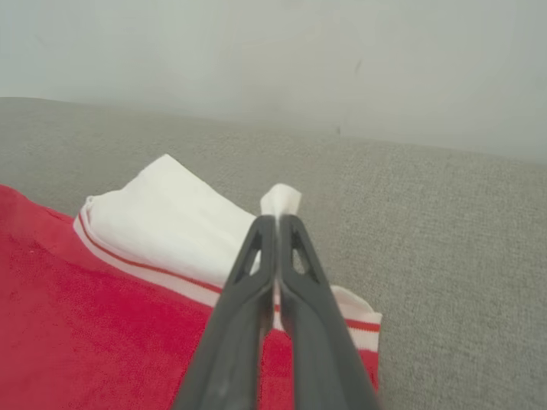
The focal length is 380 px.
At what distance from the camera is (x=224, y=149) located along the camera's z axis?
0.217 m

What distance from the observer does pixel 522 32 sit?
31.8 centimetres

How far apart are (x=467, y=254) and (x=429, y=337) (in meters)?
0.041

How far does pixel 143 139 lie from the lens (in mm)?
235

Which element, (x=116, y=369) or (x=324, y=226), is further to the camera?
(x=324, y=226)

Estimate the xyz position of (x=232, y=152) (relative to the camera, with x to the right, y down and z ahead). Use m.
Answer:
(-0.023, -0.030, 0.214)

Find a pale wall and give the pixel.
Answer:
(336, 12)

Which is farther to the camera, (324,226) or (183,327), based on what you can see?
(324,226)

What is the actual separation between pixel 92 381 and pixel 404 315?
4.71 inches

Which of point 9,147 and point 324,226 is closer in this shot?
point 324,226

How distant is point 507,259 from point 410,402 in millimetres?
71

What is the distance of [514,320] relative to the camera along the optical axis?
0.136 meters

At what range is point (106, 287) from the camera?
0.557ft

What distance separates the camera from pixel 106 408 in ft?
0.451

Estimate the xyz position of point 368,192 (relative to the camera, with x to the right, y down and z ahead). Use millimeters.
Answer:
(47, -6, 183)

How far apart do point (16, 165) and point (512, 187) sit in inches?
11.08

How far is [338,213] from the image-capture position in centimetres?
17.7

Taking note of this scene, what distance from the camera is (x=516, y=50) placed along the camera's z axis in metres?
0.325

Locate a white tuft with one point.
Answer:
[281,200]
